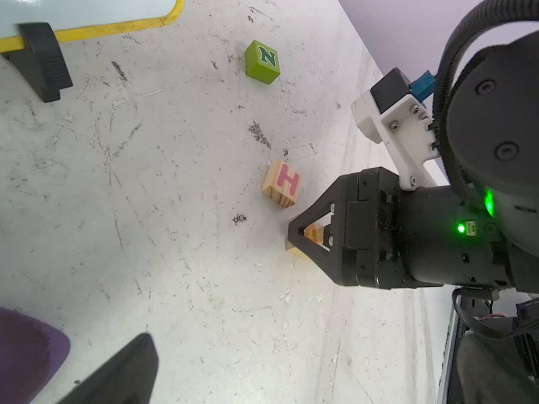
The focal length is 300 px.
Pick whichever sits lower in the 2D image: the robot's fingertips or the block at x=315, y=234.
The robot's fingertips are lower in the 2D image.
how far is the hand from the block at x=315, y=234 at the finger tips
My estimate: 15.6 cm.
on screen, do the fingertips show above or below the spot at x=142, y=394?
The fingertips appear above the spot at x=142, y=394 in the picture.
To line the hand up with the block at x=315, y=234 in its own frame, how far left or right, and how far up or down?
It's 0.3 cm right and 6.3 cm down in the gripper's frame.
